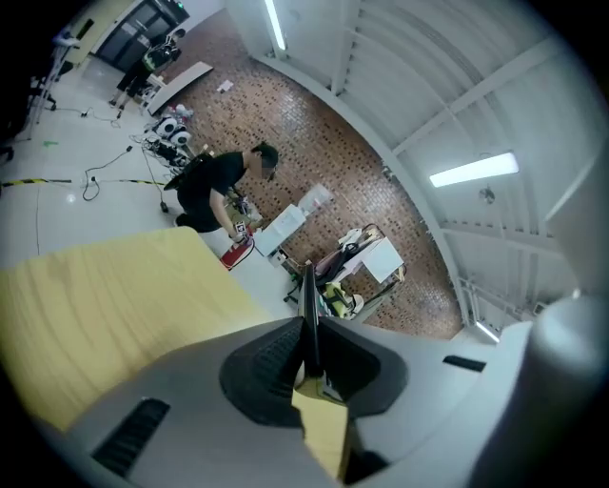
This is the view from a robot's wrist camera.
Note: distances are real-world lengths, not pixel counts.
Distance, point [423, 169] to point [387, 302]? A rough figure will do.
2.5 metres
Straight-line distance, point [415, 174] to point [421, 202]? A rough figure will do.
0.5 metres
the depth at point [342, 223]? A rough figure will do.
2.3 metres
Which is nearer to the camera, would you say: point [421, 202] or point [423, 169]?
Point [423, 169]
What is the depth value of point [387, 302]? A rough figure will do.
2.5 metres
What is the depth value of point [420, 220]? A rough figure will do.
2.2 metres
What depth does the camera see point [415, 174] at? A rough figure will do.
2.0 metres
